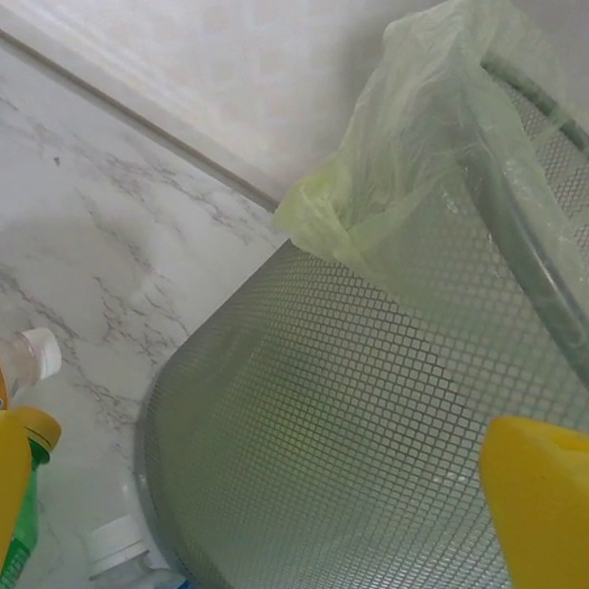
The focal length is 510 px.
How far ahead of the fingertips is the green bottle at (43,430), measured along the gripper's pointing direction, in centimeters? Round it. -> About 13 centimeters
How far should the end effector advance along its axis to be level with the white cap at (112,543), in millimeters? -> About 93 millimeters
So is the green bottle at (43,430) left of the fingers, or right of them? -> Left
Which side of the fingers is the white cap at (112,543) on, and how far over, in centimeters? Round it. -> Left by 7 centimeters
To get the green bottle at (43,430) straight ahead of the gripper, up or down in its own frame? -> Down
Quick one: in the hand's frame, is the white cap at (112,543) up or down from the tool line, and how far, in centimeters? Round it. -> Down by 18 centimeters
